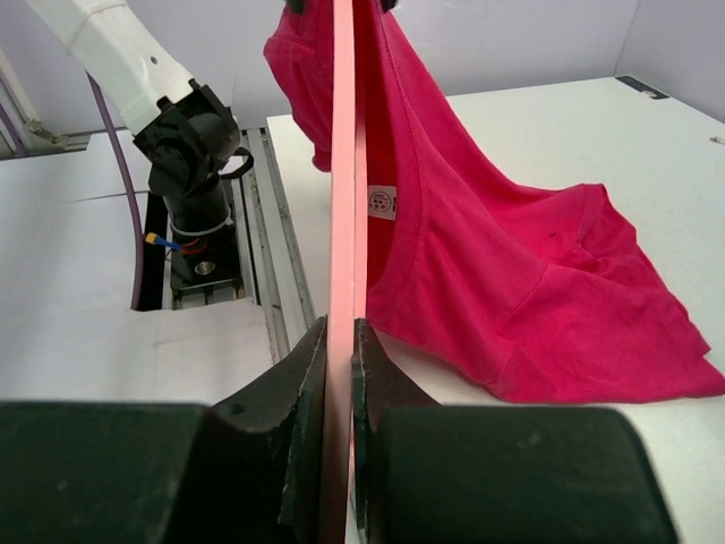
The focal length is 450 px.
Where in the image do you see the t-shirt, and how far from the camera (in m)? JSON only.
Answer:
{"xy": [510, 295], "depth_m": 0.382}

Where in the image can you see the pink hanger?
[343,170]

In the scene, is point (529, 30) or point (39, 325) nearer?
point (39, 325)

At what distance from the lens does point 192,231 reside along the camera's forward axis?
474mm

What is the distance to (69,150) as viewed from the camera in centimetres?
65.8

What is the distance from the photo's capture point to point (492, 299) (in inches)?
14.78

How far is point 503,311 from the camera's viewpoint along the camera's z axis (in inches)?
14.93

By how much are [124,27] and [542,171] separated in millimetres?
506

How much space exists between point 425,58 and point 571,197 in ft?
1.427

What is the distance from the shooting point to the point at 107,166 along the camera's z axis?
0.623 m

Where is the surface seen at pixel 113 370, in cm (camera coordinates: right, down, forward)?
(-21.1, 7.7, 37.3)

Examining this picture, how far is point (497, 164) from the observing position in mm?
614

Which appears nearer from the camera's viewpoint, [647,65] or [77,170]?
[77,170]

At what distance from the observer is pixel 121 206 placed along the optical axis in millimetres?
554

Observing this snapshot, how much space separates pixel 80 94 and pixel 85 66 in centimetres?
34.5

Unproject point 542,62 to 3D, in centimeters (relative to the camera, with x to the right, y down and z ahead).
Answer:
(33.9, -40.9, 83.2)

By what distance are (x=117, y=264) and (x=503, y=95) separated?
679 millimetres

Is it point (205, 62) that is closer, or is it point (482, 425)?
point (482, 425)

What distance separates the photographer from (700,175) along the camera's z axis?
1.941 ft
